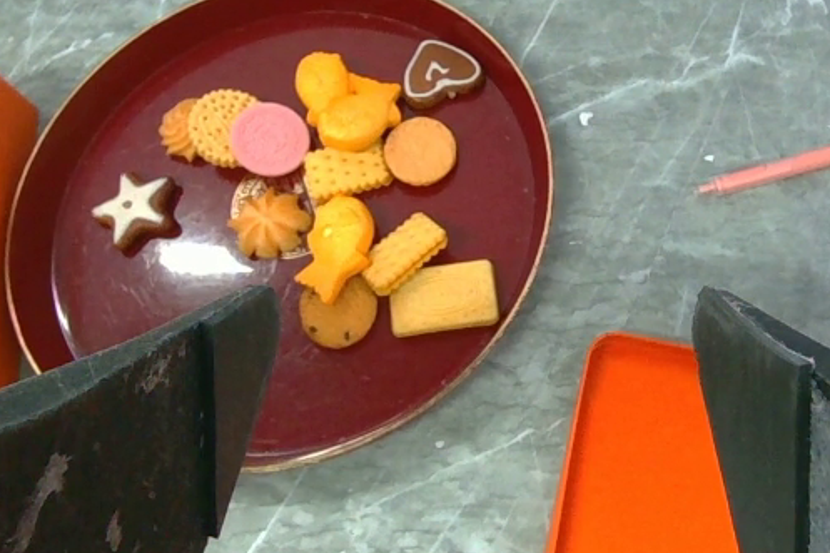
Q: How wide is the pink round @ (271, 141), so I know how far to open the claw?
A) 0.026m B) 0.043m
A: B) 0.043m
Q: How much distance separates the camera from the dark red plate @ (94, 296)?
A) 0.401m B) 0.279m
A: A) 0.401m
Q: Let me know the depth of the orange tray @ (643, 552).
A) 0.334m B) 0.578m
A: A) 0.334m
Q: What distance is there between the pink round @ (271, 141) and the dark red plate @ (94, 296)?
A) 0.129m B) 0.061m C) 0.014m D) 0.029m
A: A) 0.129m
Q: distance camera the pink round @ (271, 141)
A) 0.125m B) 0.419m C) 0.068m D) 0.228m
A: B) 0.419m
